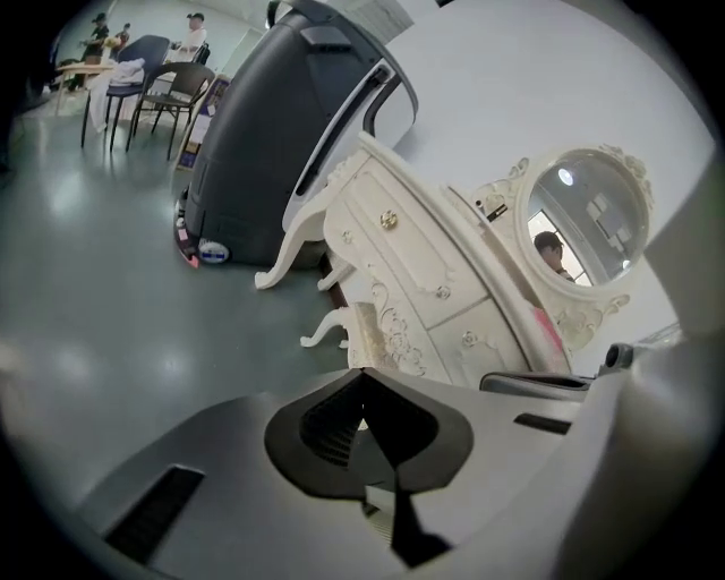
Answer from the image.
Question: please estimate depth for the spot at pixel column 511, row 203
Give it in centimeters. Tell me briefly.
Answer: 44.3 cm or so.

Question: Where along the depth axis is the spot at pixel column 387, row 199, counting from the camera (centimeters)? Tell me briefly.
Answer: 30.8 cm.

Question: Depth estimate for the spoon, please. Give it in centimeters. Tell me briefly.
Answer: I can't find the spoon in this picture.

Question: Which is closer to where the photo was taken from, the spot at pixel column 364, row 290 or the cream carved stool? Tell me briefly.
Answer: The cream carved stool is closest.

